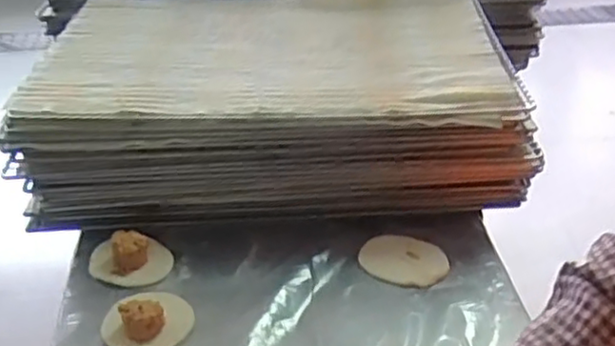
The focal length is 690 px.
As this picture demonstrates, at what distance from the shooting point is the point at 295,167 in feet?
2.629

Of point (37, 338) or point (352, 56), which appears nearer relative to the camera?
point (352, 56)

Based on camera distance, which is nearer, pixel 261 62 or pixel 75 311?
pixel 75 311

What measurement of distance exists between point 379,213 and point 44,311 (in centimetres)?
143.1

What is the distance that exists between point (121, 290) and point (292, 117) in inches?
10.54

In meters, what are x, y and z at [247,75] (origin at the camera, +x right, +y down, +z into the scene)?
(-0.075, -0.121, 0.862)

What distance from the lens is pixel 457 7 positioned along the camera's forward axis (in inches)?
42.60

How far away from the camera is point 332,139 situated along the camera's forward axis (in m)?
0.786

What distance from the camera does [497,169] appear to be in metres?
0.814

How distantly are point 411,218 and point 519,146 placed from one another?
0.149m

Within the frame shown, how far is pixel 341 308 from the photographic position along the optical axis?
71.5 centimetres

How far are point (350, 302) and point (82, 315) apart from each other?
28.2cm

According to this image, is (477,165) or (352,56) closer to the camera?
(477,165)

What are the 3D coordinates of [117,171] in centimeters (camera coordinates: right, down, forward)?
(-21.7, -0.2, 78.1)

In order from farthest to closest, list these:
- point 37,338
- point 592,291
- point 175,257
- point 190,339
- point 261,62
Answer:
point 37,338 > point 261,62 > point 175,257 > point 190,339 > point 592,291

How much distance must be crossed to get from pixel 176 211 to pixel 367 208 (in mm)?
229

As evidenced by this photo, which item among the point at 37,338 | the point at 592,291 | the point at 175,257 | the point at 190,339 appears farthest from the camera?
the point at 37,338

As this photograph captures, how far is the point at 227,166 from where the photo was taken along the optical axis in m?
0.794

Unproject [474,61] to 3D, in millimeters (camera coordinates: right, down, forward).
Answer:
(210, -140, 877)

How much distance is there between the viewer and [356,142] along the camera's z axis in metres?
0.790

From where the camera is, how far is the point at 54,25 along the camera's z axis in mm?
1150

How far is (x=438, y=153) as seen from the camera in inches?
31.52

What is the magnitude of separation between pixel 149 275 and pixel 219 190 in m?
0.131
